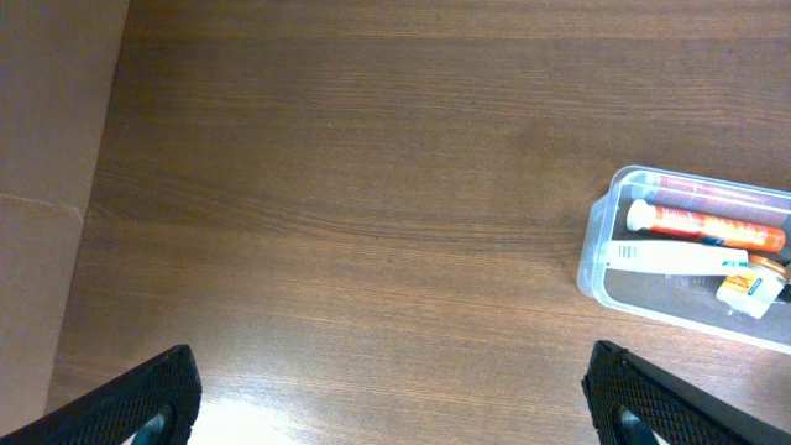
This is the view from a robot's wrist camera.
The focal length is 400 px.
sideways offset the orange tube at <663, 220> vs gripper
Right: 27.8 cm
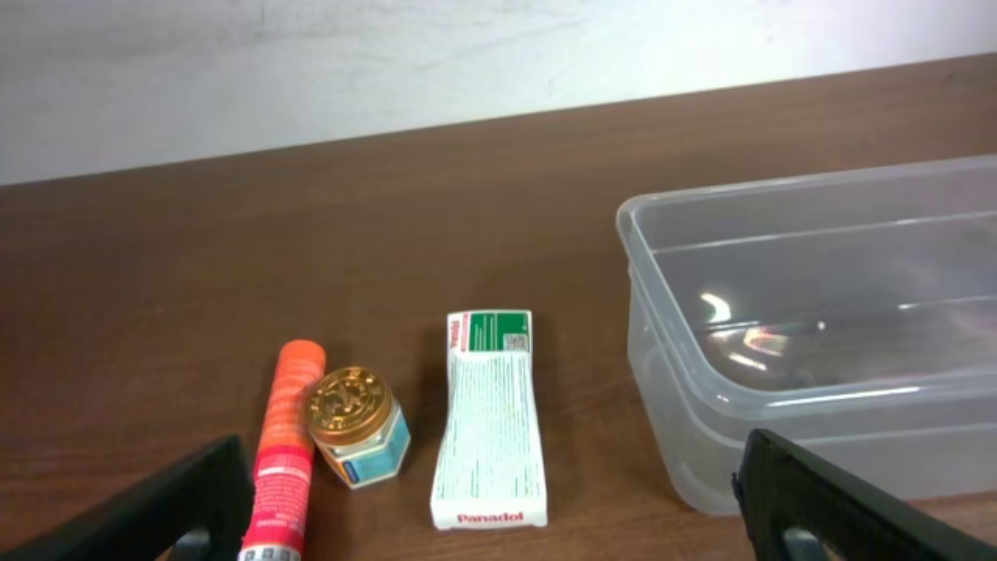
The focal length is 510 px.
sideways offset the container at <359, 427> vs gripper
Left: 6.4 cm
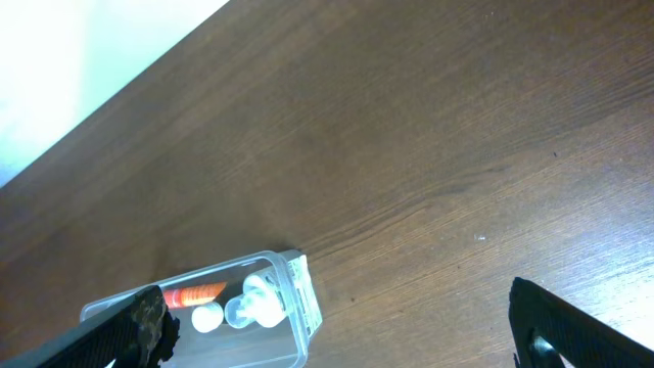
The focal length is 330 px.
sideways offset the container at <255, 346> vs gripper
Left: 10.1 cm
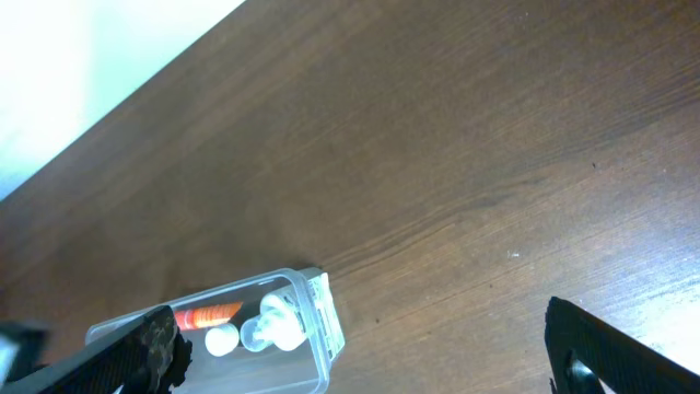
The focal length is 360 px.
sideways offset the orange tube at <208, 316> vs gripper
Left: 18.8 cm
